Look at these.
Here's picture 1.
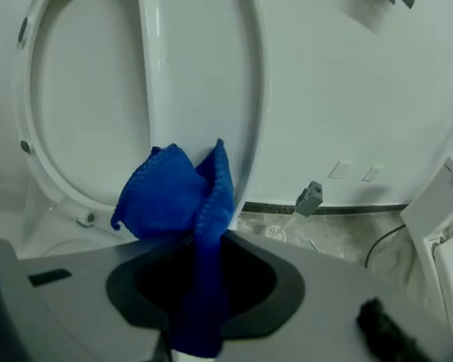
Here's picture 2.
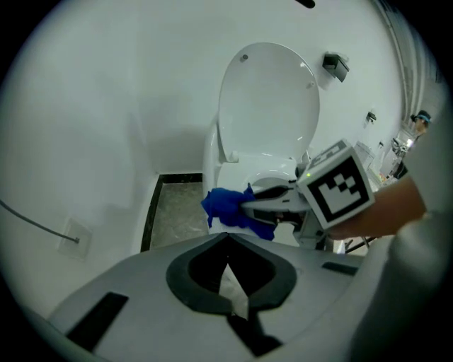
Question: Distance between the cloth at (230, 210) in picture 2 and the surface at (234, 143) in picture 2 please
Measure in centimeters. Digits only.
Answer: 23.0

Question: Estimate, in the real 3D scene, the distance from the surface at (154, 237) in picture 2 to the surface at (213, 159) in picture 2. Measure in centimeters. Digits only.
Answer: 57.1

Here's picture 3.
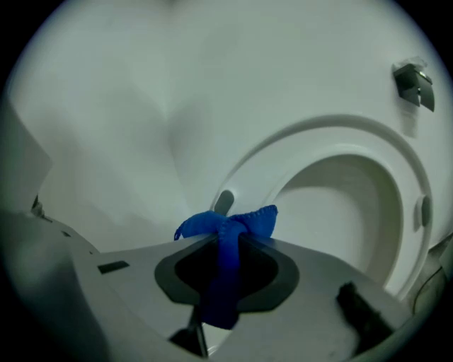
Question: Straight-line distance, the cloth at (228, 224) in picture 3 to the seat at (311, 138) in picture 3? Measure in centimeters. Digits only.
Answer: 11.4

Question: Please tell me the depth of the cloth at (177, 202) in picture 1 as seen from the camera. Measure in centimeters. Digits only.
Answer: 10.0

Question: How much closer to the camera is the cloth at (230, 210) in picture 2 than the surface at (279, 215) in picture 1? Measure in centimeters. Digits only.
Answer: 61.8

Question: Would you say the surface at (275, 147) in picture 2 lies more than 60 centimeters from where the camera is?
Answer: Nope.

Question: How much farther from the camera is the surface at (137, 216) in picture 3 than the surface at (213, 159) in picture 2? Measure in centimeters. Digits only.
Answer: 6.4

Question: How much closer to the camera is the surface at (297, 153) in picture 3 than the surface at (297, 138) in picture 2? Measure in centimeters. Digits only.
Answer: 25.8

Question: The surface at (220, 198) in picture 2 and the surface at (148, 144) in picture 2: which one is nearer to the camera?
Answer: surface at (220, 198) in picture 2

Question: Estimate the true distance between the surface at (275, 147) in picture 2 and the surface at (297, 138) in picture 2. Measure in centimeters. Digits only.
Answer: 9.5

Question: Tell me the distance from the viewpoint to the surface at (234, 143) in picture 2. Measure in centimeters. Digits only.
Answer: 33.4

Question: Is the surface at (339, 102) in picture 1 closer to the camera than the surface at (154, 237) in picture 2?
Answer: Yep.

